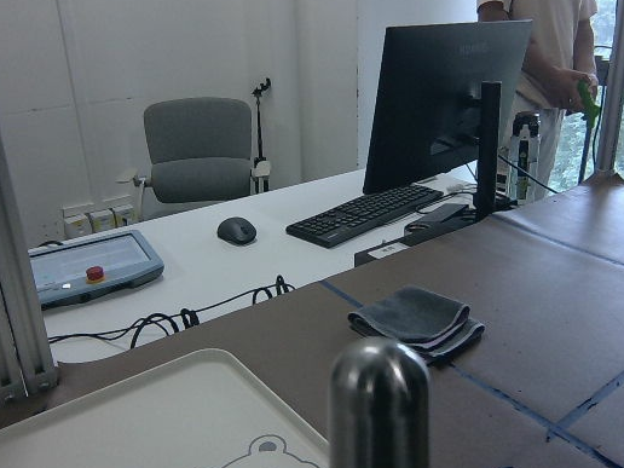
Q: closer one? the surface at (197, 192) / the surface at (473, 99)
A: the surface at (473, 99)
Q: the cream bear-printed tray at (132, 433) or the surface at (67, 339) nearer to camera
A: the cream bear-printed tray at (132, 433)
